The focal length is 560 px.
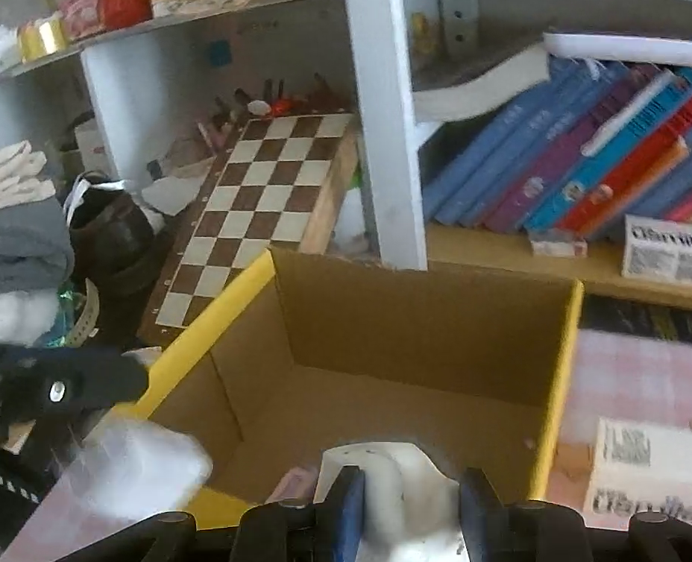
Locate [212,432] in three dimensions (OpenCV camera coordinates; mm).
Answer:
(-100, 110, 394)

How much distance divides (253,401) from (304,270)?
0.11 metres

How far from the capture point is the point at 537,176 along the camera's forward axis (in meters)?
0.52

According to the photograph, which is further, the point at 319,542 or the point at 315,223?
the point at 315,223

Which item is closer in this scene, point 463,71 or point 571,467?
point 571,467

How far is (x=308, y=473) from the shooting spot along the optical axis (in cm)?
36.9

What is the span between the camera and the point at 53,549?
1.165 feet

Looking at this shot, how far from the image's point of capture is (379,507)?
0.12m

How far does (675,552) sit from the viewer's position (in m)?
0.06

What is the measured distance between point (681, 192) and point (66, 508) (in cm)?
62.3

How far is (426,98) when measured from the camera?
0.48m

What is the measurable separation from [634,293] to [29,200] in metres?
0.60

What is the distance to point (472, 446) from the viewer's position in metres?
0.39

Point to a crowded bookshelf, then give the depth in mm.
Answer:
[688,292], 446 mm

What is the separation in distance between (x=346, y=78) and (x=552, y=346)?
21.39 inches

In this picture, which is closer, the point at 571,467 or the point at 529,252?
the point at 571,467

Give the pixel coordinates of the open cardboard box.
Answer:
(565, 374)

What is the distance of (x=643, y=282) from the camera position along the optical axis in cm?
46.5

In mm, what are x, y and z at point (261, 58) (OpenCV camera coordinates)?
(-136, -345, 809)
